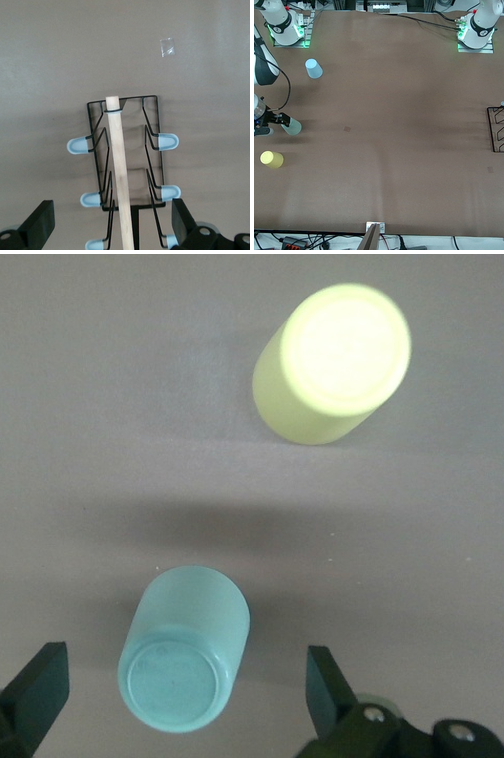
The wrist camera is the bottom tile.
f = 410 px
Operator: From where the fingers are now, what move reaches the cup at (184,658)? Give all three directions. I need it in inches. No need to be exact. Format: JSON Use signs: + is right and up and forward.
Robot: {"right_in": 0, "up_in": -1, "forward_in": 1}
